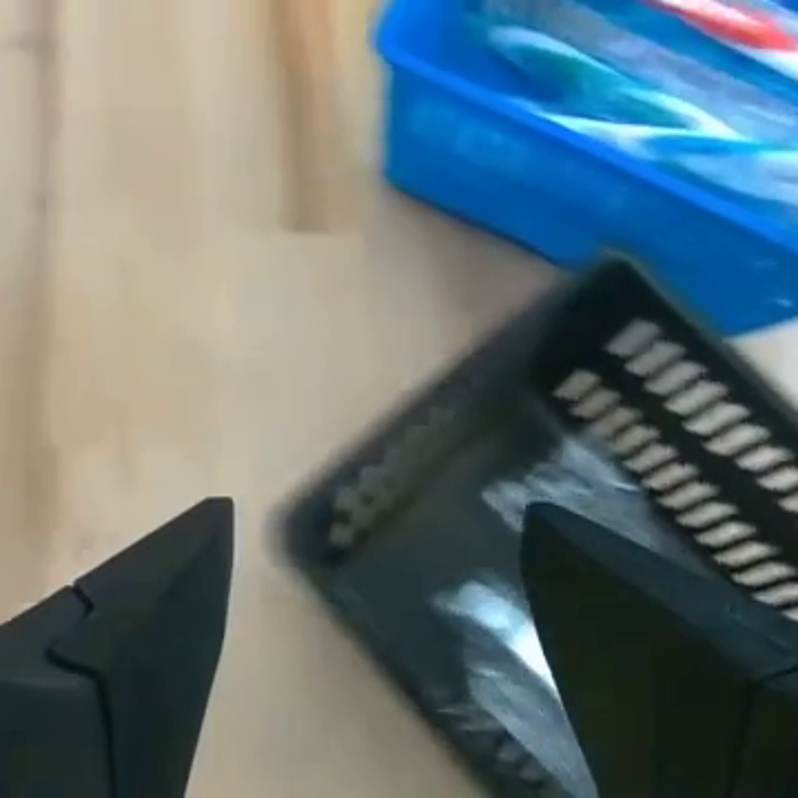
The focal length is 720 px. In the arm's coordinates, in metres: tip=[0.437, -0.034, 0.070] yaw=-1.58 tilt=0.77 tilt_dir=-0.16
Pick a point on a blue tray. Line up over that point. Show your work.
Blue tray: pixel (535, 180)
Going straight down, the gripper lands at: (318, 600)
Offset right in the picture ≈ 0.054 m
Offset up in the picture ≈ 0.108 m
Picture right, in the arm's axes = (cos(yaw), sin(yaw)) = (cos(-1.58), sin(-1.58)) = (-0.009, -1.000)
Picture up, in the arm's axes = (-sin(yaw), cos(yaw)) = (1.000, -0.009)
Move = offset right × picture right + offset up × picture up = 0.054 × (-0.009, -1.000) + 0.108 × (1.000, -0.009) = (0.108, -0.055) m
New position = tip + move = (0.437, -0.034) + (0.108, -0.055) = (0.545, -0.089) m
Length of the move = √(0.108² + (-0.055)²) = 0.121 m
Lined up already (within 0.02 m)? 0.121 ≥ 0.02, so no
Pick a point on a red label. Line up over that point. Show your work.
Red label: pixel (756, 32)
Going straight down, the gripper lands at: (318, 600)
Offset right in the picture ≈ 0.139 m
Offset up in the picture ≈ 0.179 m
Picture right, in the arm's axes = (cos(yaw), sin(yaw)) = (cos(-1.58), sin(-1.58)) = (-0.009, -1.000)
Picture up, in the arm's axes = (-sin(yaw), cos(yaw)) = (1.000, -0.009)
Move = offset right × picture right + offset up × picture up = 0.139 × (-0.009, -1.000) + 0.179 × (1.000, -0.009) = (0.178, -0.141) m
New position = tip + move = (0.437, -0.034) + (0.178, -0.141) = (0.615, -0.175) m
Length of the move = √(0.178² + (-0.141)²) = 0.227 m
Lined up already (within 0.02 m)? 0.227 ≥ 0.02, so no
